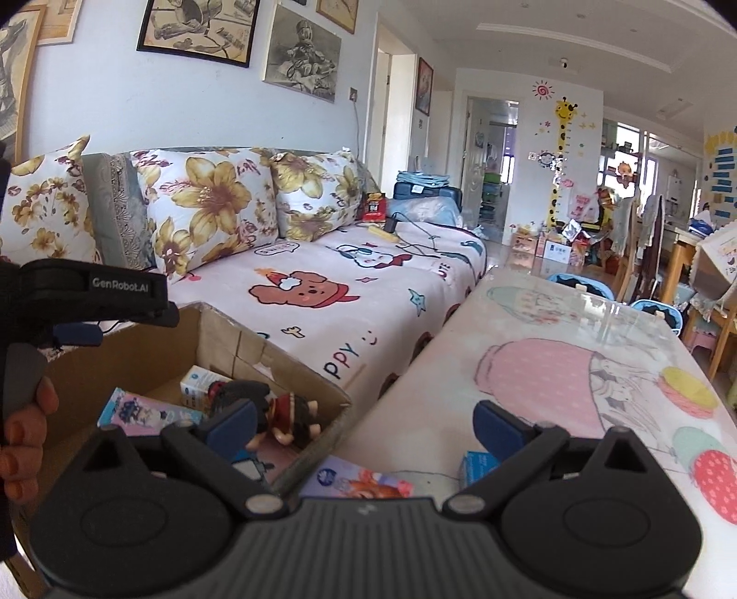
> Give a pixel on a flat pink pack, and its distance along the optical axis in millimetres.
(359,482), 219 mm
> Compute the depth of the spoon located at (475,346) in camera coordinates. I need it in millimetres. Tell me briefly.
This photo doesn't show any spoon.
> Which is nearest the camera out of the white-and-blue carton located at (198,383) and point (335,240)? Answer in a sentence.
Depth-wise, of the white-and-blue carton located at (198,383) and point (335,240), the nearer is the white-and-blue carton located at (198,383).
